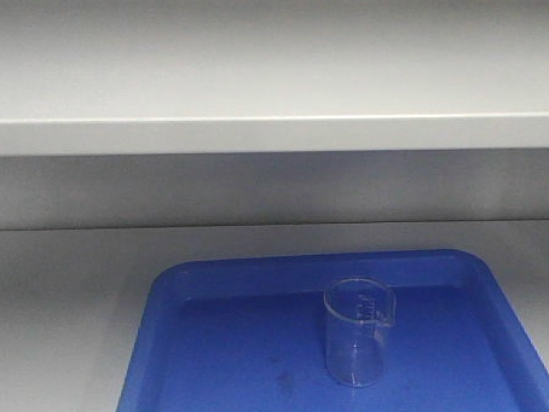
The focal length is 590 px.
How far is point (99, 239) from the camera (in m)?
0.700
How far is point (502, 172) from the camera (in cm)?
72.3
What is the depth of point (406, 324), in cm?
56.3
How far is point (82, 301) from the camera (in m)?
0.599
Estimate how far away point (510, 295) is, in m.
0.613
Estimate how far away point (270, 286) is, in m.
0.600
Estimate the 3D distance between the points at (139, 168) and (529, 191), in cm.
47.4
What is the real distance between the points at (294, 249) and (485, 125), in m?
0.416
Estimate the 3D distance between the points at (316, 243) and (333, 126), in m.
0.411
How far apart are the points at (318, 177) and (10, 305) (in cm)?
35.4
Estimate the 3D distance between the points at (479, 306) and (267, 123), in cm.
36.4
